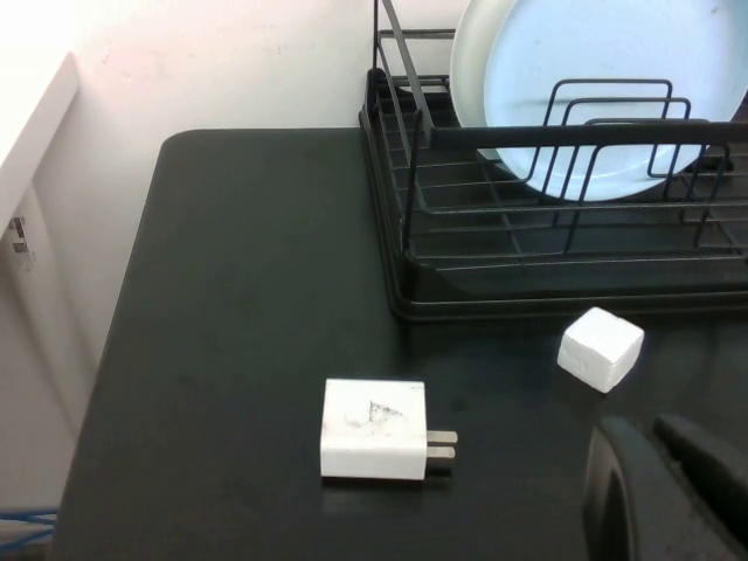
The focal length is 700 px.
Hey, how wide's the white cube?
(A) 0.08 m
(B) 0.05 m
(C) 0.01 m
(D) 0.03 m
(B)
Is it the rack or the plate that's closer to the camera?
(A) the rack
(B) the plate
(A)
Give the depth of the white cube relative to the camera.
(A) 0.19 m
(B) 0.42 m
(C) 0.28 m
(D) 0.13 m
(B)
